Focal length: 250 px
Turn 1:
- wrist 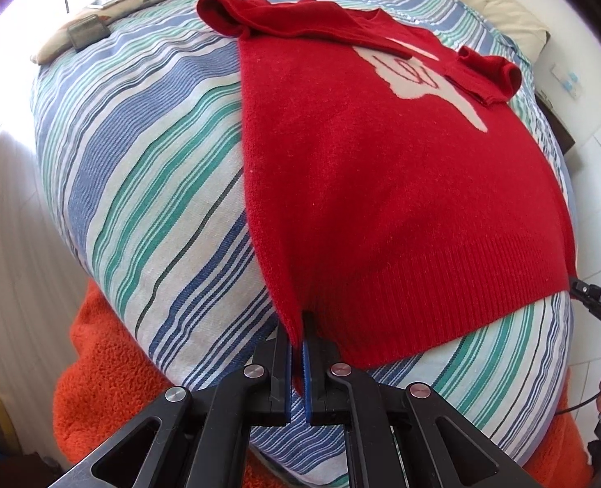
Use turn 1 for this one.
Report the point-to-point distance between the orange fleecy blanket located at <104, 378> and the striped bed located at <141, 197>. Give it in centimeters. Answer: 13.5
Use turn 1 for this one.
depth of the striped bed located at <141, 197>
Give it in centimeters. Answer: 11.5
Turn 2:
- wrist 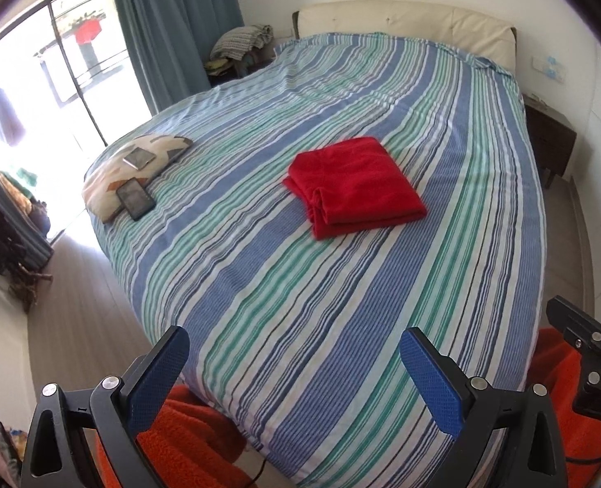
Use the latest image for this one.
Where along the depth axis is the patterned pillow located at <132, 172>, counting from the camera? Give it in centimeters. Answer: 63.2
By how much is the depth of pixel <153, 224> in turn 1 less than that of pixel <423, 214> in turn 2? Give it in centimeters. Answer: 26.4
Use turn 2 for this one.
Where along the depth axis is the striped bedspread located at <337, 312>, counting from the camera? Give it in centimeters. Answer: 30.9
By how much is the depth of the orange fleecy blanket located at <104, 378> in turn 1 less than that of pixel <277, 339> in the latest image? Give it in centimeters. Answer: 17.2
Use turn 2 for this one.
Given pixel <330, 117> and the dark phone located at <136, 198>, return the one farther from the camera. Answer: pixel <330, 117>
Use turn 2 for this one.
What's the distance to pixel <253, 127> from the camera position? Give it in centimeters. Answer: 74.7
